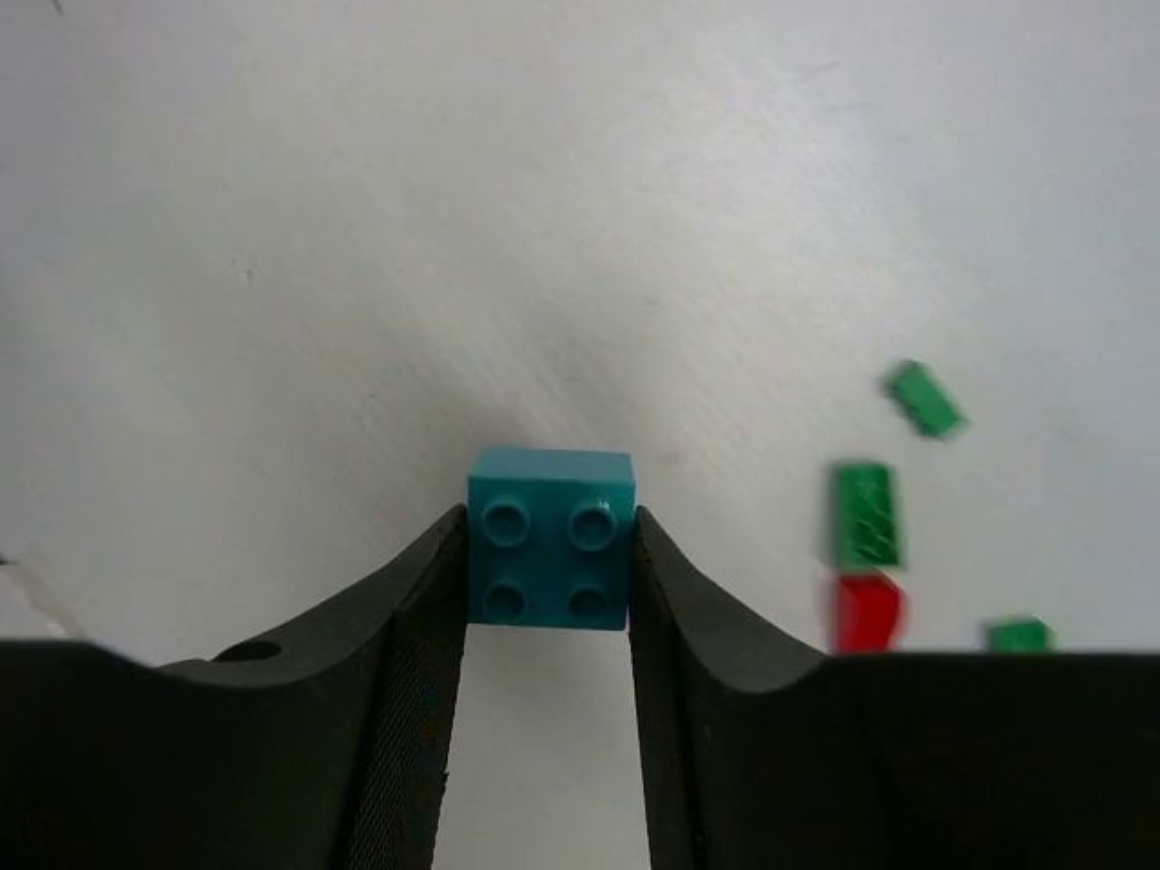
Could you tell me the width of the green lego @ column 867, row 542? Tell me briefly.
Somewhere near 1.7 centimetres.
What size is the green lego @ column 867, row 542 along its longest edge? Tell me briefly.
I make the green lego @ column 867, row 542 about 3.1 centimetres.
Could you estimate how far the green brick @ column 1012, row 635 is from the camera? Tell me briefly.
22.6 centimetres, roughly.
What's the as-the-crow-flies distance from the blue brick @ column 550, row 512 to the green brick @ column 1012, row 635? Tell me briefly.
About 18.1 centimetres, straight-line.
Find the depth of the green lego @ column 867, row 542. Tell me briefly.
Looks like 21.4 centimetres.
